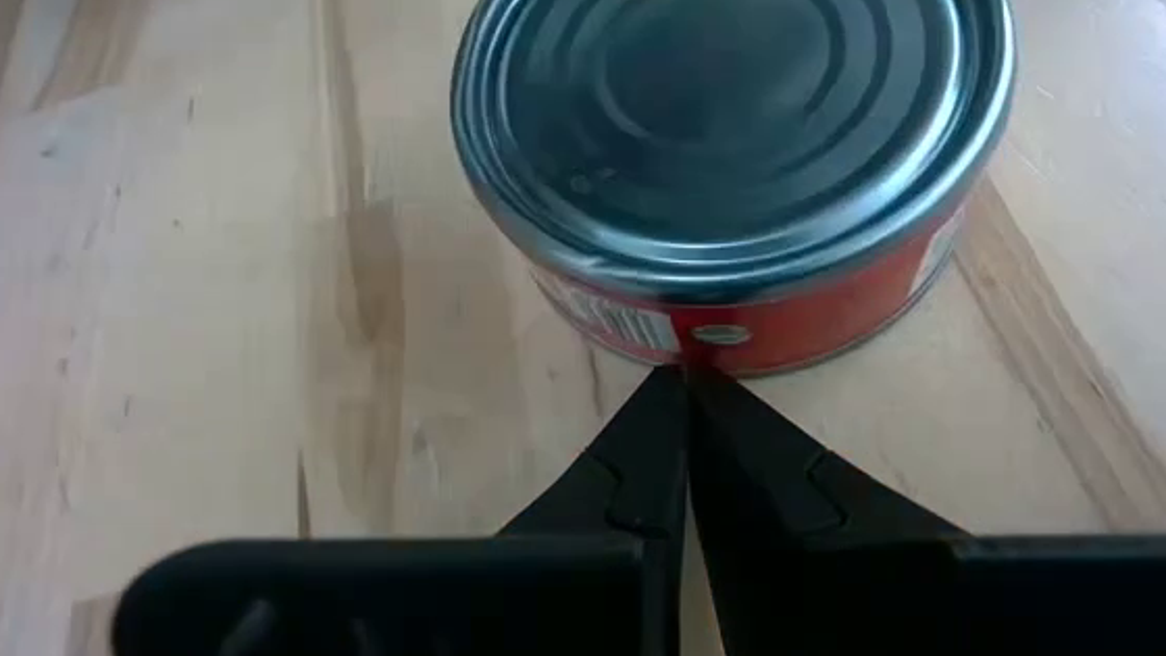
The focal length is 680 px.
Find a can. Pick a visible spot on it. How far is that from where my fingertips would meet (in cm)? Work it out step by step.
Where the fingertips would meet: at (699, 403), depth ≈ 10.9 cm
Can: at (727, 128), depth ≈ 8.7 cm
Forward = object depth − fingertip depth = 8.7 − 10.9 = -2.2 cm
Right of the fingertips ≈ 0.2 cm
Down from the fingertips ≈ -3.9 cm
Distance = √(forward² + right² + down²) = √((-2.2)² + 0.2² + (-3.9)²) = 4.5 cm
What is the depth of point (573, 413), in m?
0.106
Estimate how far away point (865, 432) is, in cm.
9.8
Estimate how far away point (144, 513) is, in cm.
11.2
